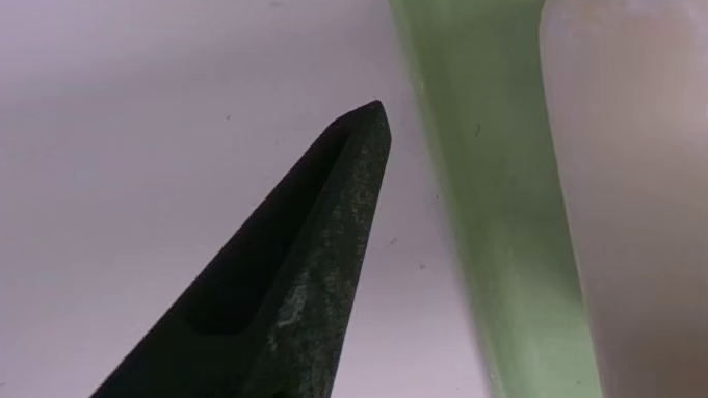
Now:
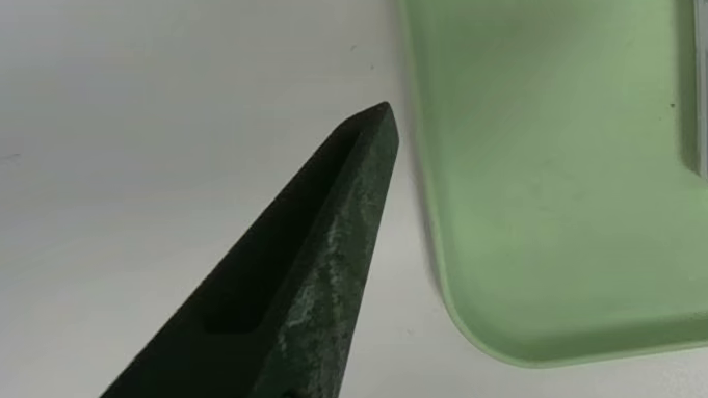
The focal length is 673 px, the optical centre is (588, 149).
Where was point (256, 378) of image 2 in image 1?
on the gripper
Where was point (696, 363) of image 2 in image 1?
out of view
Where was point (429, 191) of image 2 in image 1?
out of view
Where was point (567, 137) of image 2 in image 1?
hidden
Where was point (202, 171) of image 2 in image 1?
hidden
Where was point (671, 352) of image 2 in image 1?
out of view
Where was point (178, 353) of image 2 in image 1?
on the gripper
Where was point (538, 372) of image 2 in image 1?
out of view
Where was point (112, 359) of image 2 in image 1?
out of view
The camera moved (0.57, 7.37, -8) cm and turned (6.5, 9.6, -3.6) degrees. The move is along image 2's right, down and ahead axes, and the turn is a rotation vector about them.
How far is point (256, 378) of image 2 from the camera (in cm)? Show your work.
Same point in image 1: it moves with the camera, so can't triangulate
Depth ≈ 6.8 cm
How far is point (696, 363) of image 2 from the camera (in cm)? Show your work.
Same point in image 1: out of view, so can't triangulate
Depth ≈ 25.4 cm
